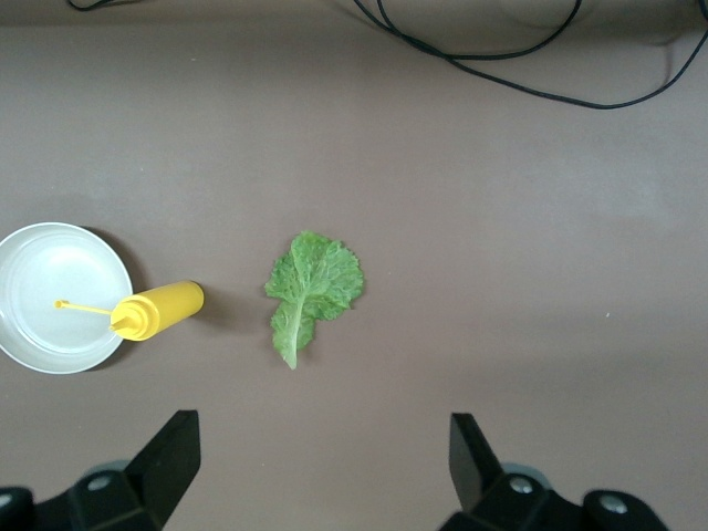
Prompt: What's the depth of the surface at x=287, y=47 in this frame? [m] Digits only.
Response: 0.551

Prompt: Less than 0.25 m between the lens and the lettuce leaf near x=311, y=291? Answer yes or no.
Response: no

